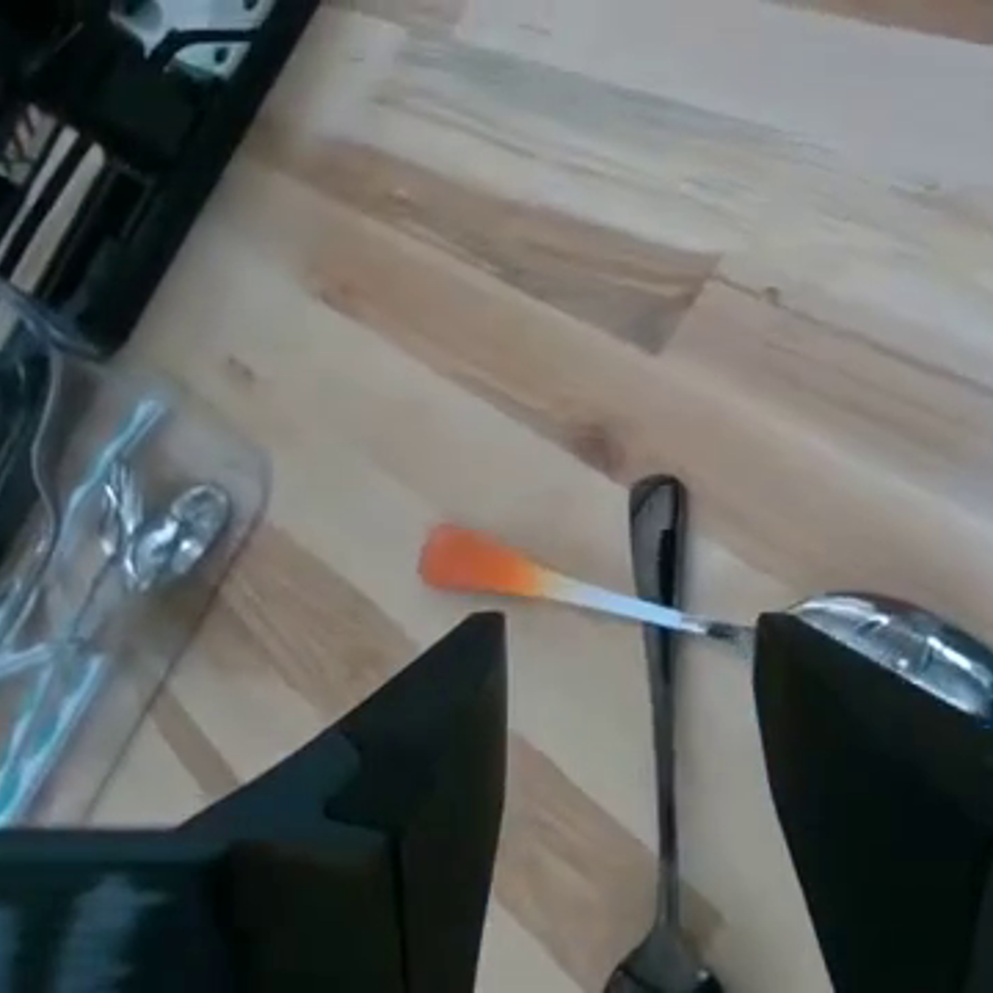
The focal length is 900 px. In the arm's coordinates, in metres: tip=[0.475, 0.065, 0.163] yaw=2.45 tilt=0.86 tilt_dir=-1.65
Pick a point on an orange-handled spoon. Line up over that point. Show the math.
Orange-handled spoon: at (553, 586)
Going straight down, the gripper lands at: (928, 728)
Error right in the image ≈ -0.110 m
Error up in the image ≈ 0.050 m
Image right, in the arm's axes = (cos(yaw), sin(yaw)) = (cos(2.45), sin(2.45)) = (-0.770, 0.638)
Image up, in the arm's axes = (-sin(yaw), cos(yaw)) = (-0.638, -0.770)
Move = error right × image right + error up × image up = -0.110 × (-0.770, 0.638) + 0.050 × (-0.638, -0.770) = (0.053, -0.109) m
Goal = tip + move = (0.475, 0.065) + (0.053, -0.109) = (0.528, -0.044) m
Length of the move = √(0.053² + (-0.109)²) = 0.121 m
Lined up to begin with (within 0.02 m)? 0.121 ≥ 0.02, so no
